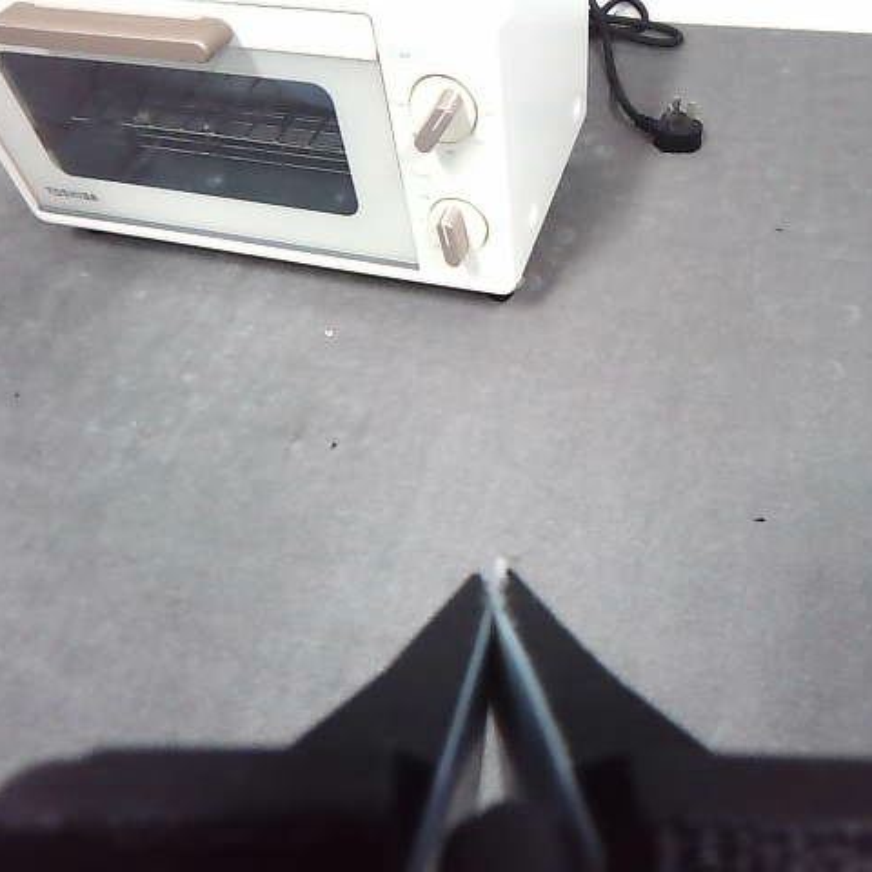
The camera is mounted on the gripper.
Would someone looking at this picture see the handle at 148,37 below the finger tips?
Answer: no
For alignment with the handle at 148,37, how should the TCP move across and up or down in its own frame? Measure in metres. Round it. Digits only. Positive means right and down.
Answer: -0.18, -0.11
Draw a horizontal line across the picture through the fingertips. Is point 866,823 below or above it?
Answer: below
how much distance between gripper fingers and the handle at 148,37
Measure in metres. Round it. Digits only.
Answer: 0.40
